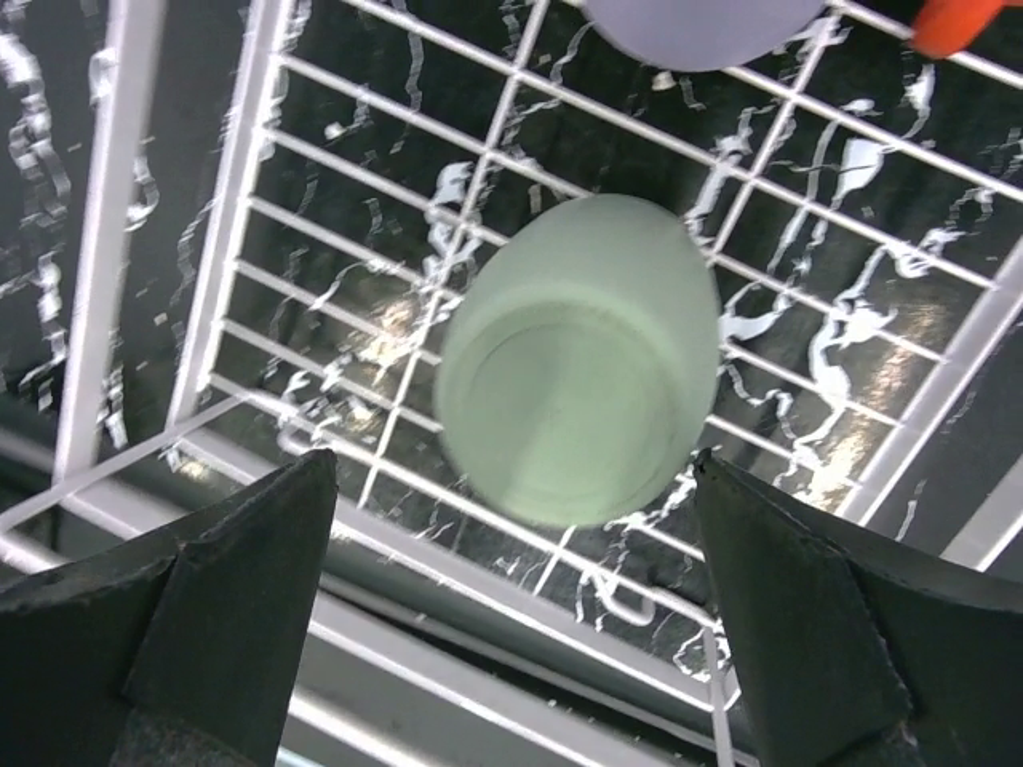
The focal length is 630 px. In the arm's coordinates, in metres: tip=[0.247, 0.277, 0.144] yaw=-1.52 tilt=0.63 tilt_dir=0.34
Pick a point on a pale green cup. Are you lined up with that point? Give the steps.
Pale green cup: at (577, 379)
Where the gripper would land if it went straight down: (510, 471)
Gap right in the picture ≈ 0.016 m
Gap up in the picture ≈ 0.023 m
Picture right, in the arm's axes = (cos(yaw), sin(yaw)) = (cos(-1.52), sin(-1.52)) = (0.051, -0.999)
Picture up, in the arm's axes = (-sin(yaw), cos(yaw)) = (0.999, 0.051)
Move = gap right × picture right + gap up × picture up = 0.016 × (0.051, -0.999) + 0.023 × (0.999, 0.051) = (0.024, -0.015) m
Target = tip + move = (0.247, 0.277) + (0.024, -0.015) = (0.271, 0.262) m
Length of the move = √(0.024² + (-0.015)²) = 0.028 m
Lined up (within 0.02 m)? 0.028 ≥ 0.02, so no
